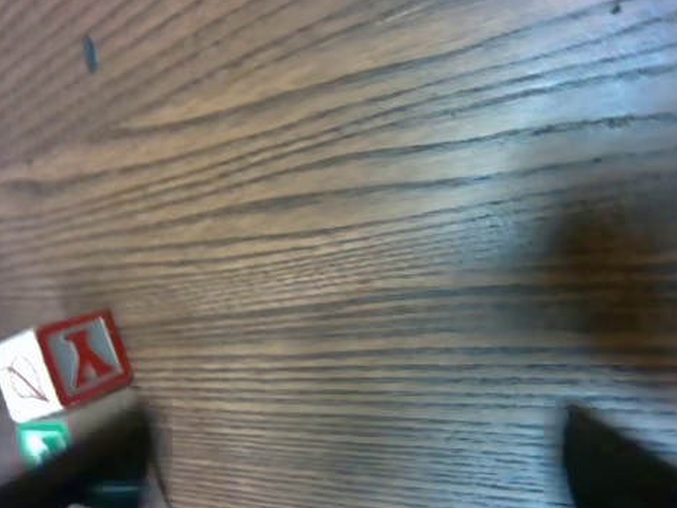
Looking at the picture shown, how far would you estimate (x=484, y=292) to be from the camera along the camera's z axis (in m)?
0.12

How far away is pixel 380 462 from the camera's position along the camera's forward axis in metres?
0.14

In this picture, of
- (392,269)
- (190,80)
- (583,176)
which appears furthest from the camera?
(190,80)

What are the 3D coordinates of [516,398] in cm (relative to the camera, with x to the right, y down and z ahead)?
(4.7, 3.8, 12.2)

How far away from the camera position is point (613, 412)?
0.11 m

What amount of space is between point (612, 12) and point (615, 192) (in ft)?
0.13

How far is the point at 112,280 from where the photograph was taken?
0.18m

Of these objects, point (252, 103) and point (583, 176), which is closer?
point (583, 176)

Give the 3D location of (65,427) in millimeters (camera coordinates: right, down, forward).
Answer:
(-95, 60, 166)

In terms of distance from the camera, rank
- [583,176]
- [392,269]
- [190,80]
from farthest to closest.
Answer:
[190,80], [392,269], [583,176]

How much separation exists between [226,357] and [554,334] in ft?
0.35

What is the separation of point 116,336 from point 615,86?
0.608ft

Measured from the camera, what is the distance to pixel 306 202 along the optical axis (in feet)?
0.47

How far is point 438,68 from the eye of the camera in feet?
0.39

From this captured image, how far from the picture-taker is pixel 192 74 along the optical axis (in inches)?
6.07

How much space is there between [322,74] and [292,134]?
0.063 feet

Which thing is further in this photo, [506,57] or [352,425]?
[352,425]

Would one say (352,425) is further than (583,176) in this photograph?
Yes

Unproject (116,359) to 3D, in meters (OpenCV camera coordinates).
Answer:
(-0.085, 0.041, 0.184)

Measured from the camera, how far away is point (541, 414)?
0.12 m

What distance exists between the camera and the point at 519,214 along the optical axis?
0.12 metres

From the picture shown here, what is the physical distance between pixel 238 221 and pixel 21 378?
98 mm

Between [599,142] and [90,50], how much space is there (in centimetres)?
17.2
